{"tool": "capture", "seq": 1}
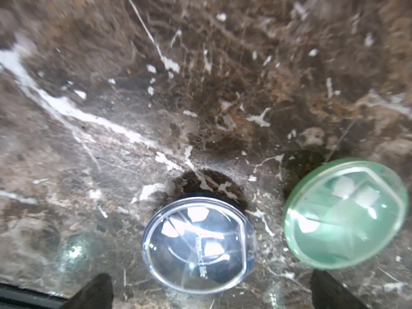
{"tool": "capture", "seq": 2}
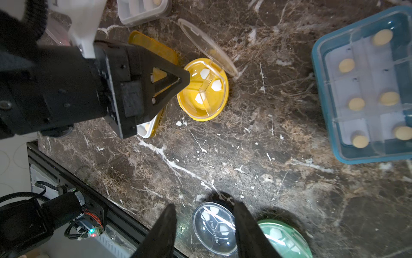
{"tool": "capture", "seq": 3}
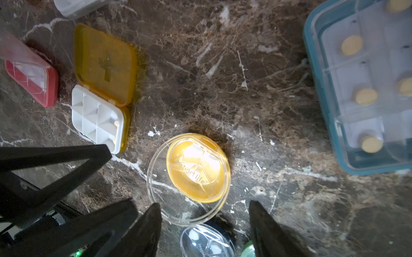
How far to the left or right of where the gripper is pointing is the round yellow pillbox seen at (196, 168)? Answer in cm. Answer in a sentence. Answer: Centering the tool tip on the round yellow pillbox seen at (196, 168) calls for a sideways translation of 1.2 cm left.
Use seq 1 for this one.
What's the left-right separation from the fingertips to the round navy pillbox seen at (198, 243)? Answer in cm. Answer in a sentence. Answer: The left/right displacement of the round navy pillbox seen at (198, 243) relative to the tool tip is 1.0 cm left.
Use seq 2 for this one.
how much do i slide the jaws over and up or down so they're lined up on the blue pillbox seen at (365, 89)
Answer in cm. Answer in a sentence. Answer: To aim the arm at the blue pillbox seen at (365, 89), jog it 14.6 cm right and 5.9 cm up.
